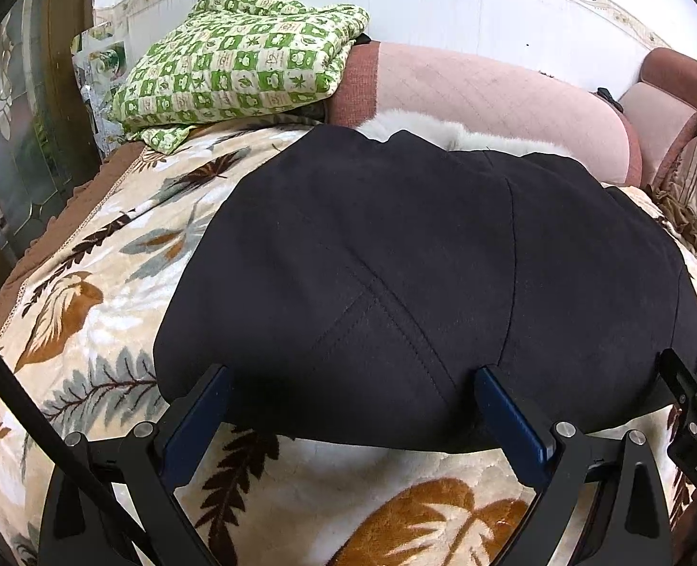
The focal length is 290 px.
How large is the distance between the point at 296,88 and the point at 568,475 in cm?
51.3

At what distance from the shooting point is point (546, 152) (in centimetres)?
30.9

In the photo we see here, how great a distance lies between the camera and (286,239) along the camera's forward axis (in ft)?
0.499

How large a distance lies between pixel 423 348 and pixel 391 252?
0.047m

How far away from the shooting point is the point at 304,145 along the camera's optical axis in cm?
21.6

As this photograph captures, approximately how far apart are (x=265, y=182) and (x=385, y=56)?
1.569 ft

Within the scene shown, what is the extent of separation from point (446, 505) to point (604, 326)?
0.131m

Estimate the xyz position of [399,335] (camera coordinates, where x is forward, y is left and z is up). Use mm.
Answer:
(122, -21, -22)

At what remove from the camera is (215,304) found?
0.150m

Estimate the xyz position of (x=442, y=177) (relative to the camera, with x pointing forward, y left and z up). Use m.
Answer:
(0.159, -0.055, 0.062)

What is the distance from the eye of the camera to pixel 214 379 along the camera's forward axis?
0.311 ft

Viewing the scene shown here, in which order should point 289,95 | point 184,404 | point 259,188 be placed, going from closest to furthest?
point 184,404, point 259,188, point 289,95

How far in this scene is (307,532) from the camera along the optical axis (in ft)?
0.371

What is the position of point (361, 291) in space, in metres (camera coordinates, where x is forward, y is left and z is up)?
(0.132, -0.006, -0.004)

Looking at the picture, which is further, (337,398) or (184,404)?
(337,398)

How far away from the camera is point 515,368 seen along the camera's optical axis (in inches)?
4.27

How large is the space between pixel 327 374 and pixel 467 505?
0.118 m

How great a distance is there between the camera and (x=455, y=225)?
13.9 centimetres

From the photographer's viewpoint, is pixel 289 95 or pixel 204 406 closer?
pixel 204 406

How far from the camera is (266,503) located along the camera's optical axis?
4.88 inches

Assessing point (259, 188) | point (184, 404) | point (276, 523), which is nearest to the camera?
point (184, 404)

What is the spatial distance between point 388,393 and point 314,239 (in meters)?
0.082

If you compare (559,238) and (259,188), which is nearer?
(559,238)
